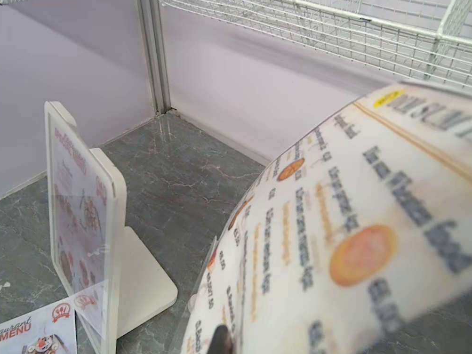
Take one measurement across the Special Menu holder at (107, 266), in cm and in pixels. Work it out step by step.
Physical size ≈ 22.8 cm
Opposite edges: (45, 133), (138, 325)
Apparent size = sqrt((138 - 45)^2 + (325 - 133)^2) = 213 px
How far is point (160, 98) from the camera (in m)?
0.73
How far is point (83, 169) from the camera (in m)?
0.28
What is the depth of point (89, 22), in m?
0.57
